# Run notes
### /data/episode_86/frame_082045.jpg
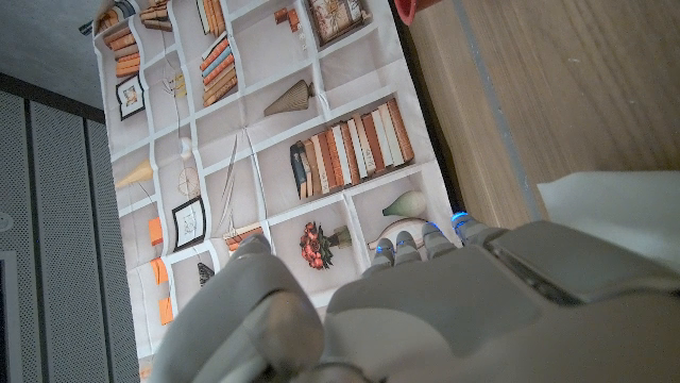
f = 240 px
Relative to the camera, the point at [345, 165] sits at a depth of 49.9 centimeters.
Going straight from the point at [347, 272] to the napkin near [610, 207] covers 42.5 centimeters.
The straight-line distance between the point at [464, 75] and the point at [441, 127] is 16.4 centimeters.
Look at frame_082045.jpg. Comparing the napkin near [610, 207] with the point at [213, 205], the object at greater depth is the point at [213, 205].
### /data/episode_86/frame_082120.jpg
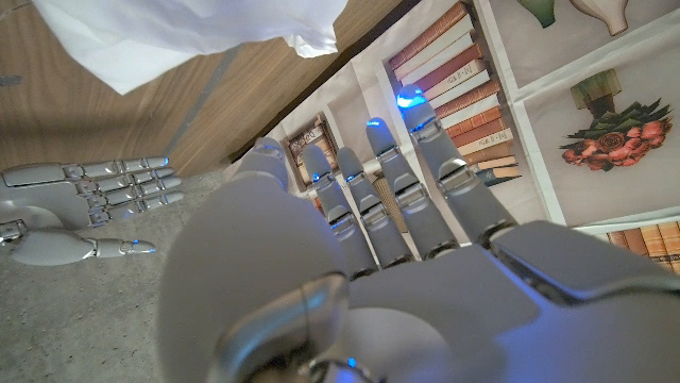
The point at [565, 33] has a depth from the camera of 30.0 centimeters.
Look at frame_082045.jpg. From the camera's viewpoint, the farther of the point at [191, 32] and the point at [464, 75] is the point at [191, 32].
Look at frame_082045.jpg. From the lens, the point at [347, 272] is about 48.9 centimeters away.
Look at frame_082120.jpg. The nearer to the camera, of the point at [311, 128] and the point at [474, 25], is the point at [474, 25].
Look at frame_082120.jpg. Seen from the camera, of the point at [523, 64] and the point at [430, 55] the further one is the point at [430, 55].
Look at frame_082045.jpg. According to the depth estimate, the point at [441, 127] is 45.6 centimeters from the camera.
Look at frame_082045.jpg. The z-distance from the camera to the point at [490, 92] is 25.0 centimeters.
